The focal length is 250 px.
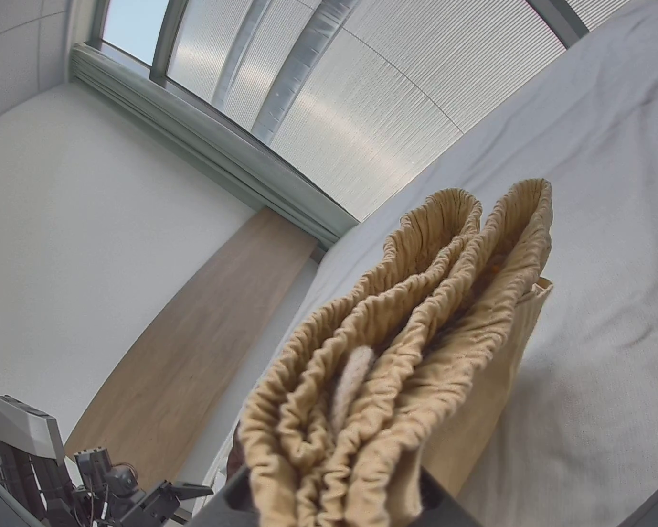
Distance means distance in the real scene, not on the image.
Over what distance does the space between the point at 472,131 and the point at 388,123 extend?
39.4cm

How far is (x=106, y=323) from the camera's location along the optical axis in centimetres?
75.2

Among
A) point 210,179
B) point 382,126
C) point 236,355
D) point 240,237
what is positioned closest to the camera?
point 236,355

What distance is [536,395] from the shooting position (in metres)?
0.158

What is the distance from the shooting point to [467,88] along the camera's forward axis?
84.4 centimetres

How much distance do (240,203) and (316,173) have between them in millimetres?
502

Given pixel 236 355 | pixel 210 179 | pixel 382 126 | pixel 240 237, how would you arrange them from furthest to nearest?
pixel 210 179 → pixel 240 237 → pixel 382 126 → pixel 236 355

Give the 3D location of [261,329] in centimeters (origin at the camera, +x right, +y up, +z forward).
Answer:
(-29.6, -28.6, 104.2)

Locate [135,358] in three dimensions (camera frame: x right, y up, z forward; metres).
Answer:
(-0.719, -0.333, 0.726)

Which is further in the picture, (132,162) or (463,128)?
(132,162)

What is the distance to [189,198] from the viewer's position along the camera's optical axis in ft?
4.198

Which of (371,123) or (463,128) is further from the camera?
(371,123)

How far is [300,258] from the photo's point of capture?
136.9cm

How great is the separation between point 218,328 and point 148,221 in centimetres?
67.2

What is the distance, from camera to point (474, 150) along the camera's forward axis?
64.8 cm

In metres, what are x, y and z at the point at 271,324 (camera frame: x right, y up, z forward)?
(-0.260, -0.274, 1.083)

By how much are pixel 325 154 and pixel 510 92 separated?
0.913 m

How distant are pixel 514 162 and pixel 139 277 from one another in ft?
4.380

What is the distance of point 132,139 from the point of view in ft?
4.062

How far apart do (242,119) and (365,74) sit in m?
0.740

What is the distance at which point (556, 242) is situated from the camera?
0.771 ft

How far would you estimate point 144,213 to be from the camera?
1080mm
